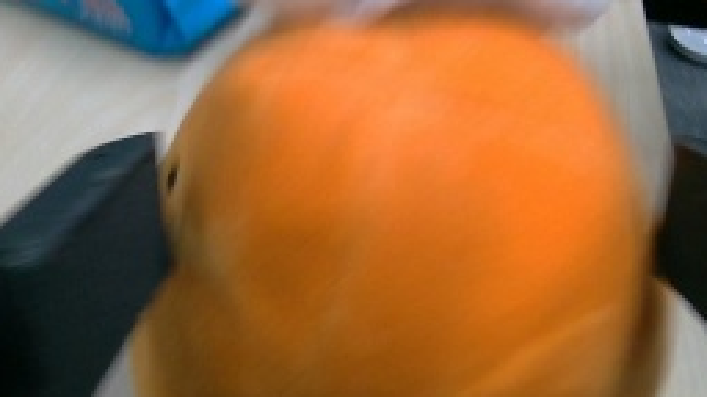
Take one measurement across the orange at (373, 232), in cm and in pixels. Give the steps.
Actual span ≈ 7.5 cm
Endpoints: (172, 232), (653, 232)
Span in pixels = 653 - 172 = 481 px
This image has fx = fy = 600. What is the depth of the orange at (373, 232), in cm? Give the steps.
Distance from the camera = focal length · actual span / span in pixels = 600 · 7.5 / 481 = 9.4 cm
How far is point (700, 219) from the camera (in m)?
0.09
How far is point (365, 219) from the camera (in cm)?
8.9
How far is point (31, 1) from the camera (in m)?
0.31
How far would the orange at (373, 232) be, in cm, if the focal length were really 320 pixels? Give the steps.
Distance from the camera = focal length · actual span / span in pixels = 320 · 7.5 / 481 = 5.0 cm
